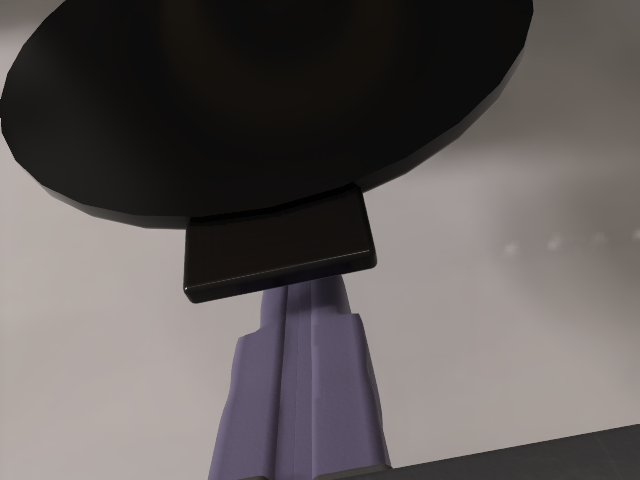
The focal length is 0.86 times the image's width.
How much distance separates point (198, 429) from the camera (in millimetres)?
265

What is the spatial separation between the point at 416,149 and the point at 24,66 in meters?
0.131

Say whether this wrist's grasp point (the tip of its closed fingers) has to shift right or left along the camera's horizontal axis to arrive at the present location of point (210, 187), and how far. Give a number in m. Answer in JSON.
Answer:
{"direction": "left", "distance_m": 0.022}

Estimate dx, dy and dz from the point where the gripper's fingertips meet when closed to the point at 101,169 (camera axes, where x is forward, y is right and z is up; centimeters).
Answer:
(-1.5, -5.1, 3.3)

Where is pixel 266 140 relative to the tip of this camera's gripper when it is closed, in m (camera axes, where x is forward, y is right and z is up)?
(-0.020, -0.010, 0.040)

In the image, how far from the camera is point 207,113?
0.143 meters

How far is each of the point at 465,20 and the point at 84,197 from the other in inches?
4.23

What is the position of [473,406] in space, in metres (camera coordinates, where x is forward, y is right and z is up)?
(0.267, 0.074, -0.080)

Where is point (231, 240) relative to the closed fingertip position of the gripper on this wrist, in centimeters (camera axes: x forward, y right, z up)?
(-3.5, -1.6, 1.6)

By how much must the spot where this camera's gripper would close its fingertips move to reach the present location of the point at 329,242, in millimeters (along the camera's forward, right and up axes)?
(-40, 5, 15)

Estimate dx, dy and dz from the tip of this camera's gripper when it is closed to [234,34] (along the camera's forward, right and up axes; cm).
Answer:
(1.2, -2.2, 7.7)

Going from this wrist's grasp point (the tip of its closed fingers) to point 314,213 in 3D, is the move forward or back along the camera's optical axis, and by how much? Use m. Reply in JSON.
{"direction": "back", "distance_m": 0.034}

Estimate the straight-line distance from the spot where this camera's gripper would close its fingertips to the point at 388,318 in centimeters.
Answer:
15.3

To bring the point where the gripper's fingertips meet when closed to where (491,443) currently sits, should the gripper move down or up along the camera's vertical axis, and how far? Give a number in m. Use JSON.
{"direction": "down", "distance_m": 0.078}

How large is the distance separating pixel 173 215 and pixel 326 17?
0.258ft

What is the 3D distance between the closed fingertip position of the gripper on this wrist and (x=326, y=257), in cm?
4.4

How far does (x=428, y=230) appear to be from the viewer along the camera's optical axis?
1.091ft

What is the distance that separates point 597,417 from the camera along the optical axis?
26.2 cm

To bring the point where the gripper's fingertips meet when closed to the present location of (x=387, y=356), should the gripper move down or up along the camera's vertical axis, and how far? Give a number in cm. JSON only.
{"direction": "down", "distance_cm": 4.4}

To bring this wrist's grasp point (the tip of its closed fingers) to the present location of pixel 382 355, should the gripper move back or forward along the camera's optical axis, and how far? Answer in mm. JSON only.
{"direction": "forward", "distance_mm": 133}
